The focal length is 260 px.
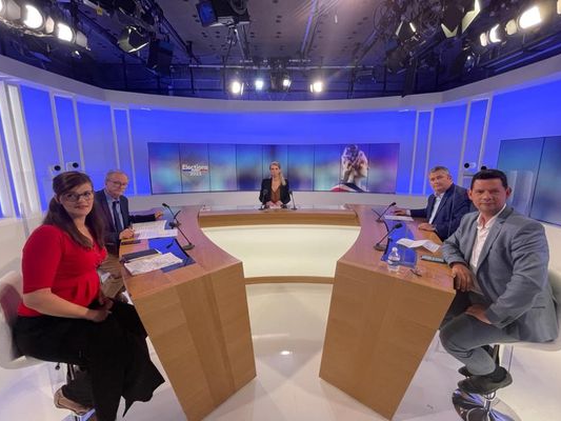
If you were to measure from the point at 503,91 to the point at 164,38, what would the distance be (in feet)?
17.0

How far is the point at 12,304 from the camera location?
1311mm

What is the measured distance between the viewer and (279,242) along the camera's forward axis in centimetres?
359

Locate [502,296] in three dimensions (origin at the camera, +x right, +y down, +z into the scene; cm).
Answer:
(112, 43, 132)

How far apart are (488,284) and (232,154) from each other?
5424 millimetres

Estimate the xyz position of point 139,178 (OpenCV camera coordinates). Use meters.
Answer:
(-3.11, -0.71, 5.83)

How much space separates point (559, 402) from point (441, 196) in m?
1.73

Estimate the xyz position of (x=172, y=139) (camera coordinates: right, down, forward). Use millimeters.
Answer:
(-2447, -1604, 5959)

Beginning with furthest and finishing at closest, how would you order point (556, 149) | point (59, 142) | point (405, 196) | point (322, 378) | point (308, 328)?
1. point (405, 196)
2. point (59, 142)
3. point (556, 149)
4. point (308, 328)
5. point (322, 378)

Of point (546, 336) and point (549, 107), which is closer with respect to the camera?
point (546, 336)

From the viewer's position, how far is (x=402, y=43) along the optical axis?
10.6 feet

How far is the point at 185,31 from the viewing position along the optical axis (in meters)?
4.03

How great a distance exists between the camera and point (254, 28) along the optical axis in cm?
390

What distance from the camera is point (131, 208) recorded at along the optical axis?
5513 mm

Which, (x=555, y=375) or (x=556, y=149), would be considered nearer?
(x=555, y=375)

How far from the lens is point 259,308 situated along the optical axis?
2.93 metres

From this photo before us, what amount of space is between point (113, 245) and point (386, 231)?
250 centimetres

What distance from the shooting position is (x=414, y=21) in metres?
2.93

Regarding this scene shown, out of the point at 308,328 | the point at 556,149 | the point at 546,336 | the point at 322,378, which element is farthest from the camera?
the point at 556,149

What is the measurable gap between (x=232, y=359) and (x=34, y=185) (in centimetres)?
389

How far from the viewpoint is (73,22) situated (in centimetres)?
299

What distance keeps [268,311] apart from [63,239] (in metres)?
2.10

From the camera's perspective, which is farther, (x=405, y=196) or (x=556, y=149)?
(x=405, y=196)
